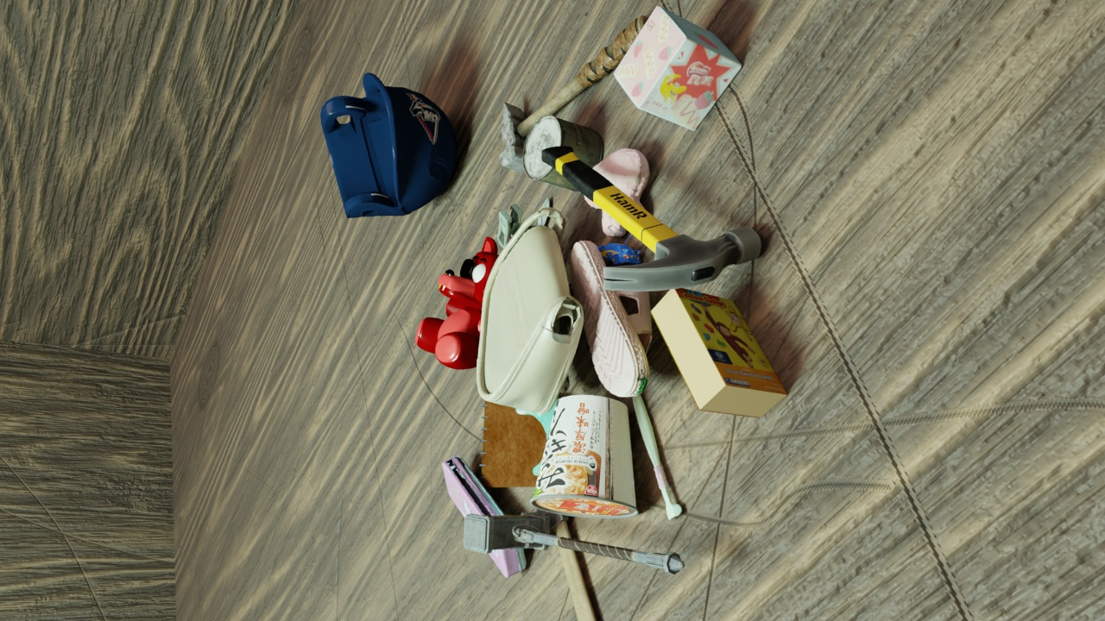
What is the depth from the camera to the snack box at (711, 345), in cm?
79.5
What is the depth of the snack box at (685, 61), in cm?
91.0
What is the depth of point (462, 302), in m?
1.089
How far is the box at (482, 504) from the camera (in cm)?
112.9
